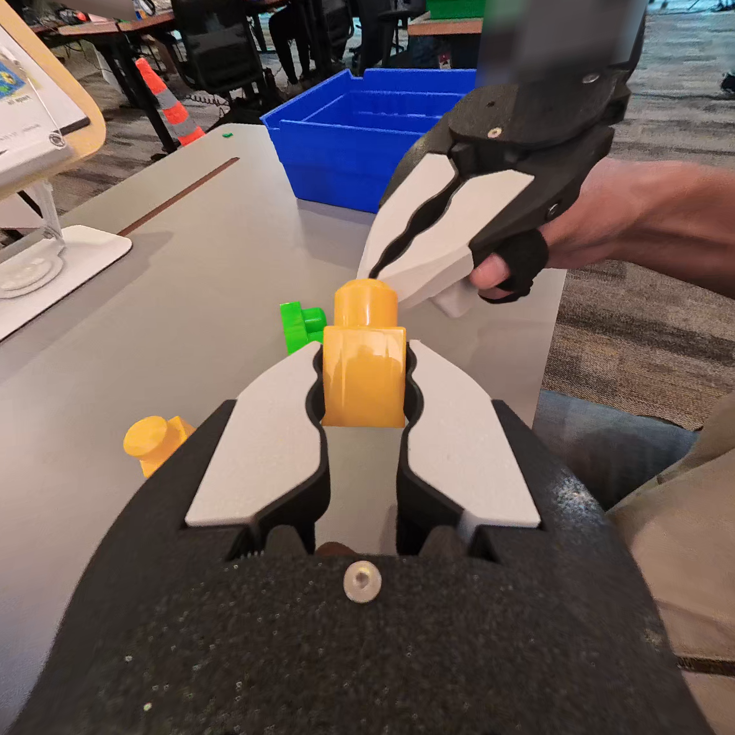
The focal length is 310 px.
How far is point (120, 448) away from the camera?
25.4cm

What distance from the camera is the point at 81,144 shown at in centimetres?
34.7

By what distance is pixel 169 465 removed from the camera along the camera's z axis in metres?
0.073

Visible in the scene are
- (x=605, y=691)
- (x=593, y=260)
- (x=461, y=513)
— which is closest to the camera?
(x=605, y=691)

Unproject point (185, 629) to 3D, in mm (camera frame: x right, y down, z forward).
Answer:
(-26, 37, 44)

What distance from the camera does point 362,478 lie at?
22.1 centimetres

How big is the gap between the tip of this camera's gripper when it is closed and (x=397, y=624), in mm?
109

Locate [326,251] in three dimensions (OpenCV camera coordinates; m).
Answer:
(-0.051, -0.145, 0.385)

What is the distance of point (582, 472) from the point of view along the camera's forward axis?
1.153 feet

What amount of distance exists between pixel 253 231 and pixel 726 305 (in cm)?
168.8

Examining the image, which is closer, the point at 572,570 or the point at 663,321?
the point at 572,570

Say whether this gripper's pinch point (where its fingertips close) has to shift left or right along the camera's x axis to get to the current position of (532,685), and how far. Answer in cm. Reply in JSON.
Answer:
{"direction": "right", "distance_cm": 2.2}

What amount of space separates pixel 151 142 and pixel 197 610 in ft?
13.290

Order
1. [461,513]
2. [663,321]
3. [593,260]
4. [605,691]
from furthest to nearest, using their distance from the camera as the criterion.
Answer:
[663,321]
[593,260]
[461,513]
[605,691]

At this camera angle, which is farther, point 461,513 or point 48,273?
point 48,273

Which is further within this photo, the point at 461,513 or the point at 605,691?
the point at 461,513

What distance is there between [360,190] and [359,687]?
0.454 metres

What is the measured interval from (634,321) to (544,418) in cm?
111.7

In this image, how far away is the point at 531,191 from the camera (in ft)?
0.420

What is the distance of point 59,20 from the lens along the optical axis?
242.8 cm

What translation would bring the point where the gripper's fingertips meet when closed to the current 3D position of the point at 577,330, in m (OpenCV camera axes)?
(0.789, -0.128, 1.014)

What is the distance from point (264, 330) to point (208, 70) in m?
2.849

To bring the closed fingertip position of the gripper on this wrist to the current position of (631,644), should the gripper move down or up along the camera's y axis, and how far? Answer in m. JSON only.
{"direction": "down", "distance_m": 0.051}

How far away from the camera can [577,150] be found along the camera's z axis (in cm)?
12.7

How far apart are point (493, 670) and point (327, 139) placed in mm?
451

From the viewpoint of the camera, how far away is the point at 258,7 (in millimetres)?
2331

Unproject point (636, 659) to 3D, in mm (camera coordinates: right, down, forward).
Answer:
(39, 42, 44)
